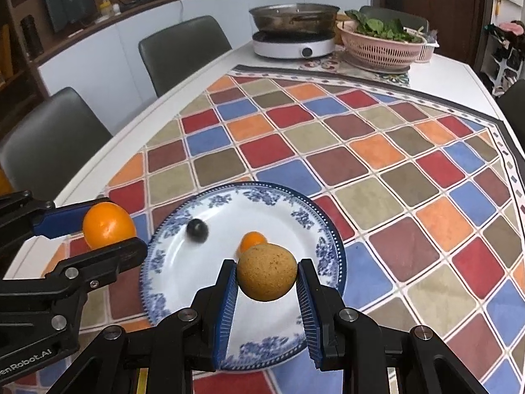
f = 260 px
**Is the brown kiwi under 1.6 cm wide?
[A] No [B] Yes**
A

**right or left: where does the pan @ [294, 20] have to go to get to the dark plum?
[A] right [B] left**
B

**Versus the pan @ [294, 20], is the orange @ [108, 224] further right or further left in the image?
[A] right [B] left**
B

